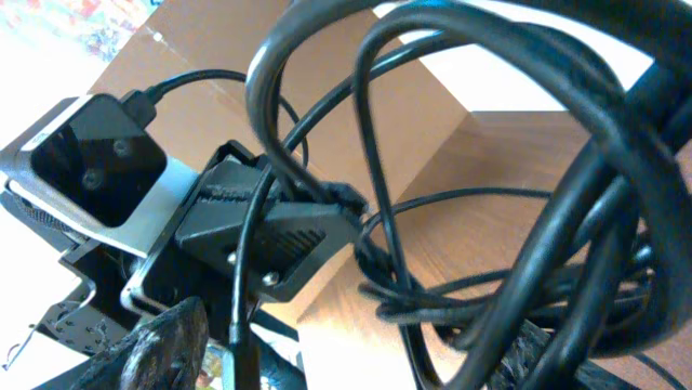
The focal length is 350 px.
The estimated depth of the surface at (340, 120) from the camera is 0.959 meters.
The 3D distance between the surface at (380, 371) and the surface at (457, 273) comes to 0.232 meters.
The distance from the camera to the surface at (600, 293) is 0.061 meters.
